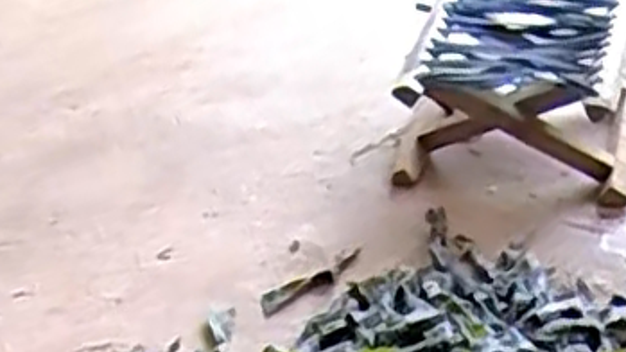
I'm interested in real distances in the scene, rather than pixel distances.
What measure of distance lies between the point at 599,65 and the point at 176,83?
578 mm

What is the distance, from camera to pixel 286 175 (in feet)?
3.864

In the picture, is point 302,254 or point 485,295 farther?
point 302,254

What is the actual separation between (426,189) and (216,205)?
0.236 metres

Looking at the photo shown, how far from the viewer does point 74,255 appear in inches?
43.00

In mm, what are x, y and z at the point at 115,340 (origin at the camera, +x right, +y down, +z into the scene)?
(-186, 155, 984)

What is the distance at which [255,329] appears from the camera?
97.9cm

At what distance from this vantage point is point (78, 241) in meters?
1.108

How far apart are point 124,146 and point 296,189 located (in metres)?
0.247

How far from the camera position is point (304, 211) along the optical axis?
110.9 cm

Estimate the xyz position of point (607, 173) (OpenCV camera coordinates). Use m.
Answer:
(0.313, -0.003, 1.079)

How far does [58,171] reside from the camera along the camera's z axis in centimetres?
124.9

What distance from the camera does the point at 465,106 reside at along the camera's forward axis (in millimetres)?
1083

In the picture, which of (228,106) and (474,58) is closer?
(474,58)

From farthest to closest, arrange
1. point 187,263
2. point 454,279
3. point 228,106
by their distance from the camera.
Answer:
1. point 228,106
2. point 187,263
3. point 454,279

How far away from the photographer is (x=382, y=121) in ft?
3.982

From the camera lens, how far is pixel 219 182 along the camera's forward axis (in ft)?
3.897

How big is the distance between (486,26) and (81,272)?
506 millimetres

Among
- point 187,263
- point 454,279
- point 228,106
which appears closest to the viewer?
point 454,279

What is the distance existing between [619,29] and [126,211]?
0.579 meters

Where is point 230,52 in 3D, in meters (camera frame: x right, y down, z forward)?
(-0.114, -0.171, 1.424)

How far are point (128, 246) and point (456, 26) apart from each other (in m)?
0.432

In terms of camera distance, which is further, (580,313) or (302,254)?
(302,254)
